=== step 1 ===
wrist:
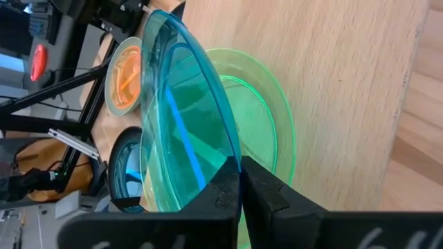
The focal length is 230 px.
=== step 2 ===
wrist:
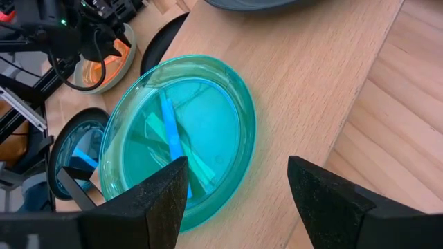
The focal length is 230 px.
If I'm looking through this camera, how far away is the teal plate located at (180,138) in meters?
~0.205 m
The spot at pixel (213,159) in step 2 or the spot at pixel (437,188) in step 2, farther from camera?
the spot at pixel (437,188) in step 2
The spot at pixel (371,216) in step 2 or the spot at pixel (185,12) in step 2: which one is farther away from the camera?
the spot at pixel (185,12) in step 2
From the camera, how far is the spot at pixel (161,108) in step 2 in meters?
~0.222 m
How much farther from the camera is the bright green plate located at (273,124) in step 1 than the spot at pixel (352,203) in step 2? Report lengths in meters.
0.095 m
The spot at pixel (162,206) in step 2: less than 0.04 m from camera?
no
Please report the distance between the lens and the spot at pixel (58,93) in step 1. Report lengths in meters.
~0.588 m
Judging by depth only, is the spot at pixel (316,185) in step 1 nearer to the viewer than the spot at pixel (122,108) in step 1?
yes
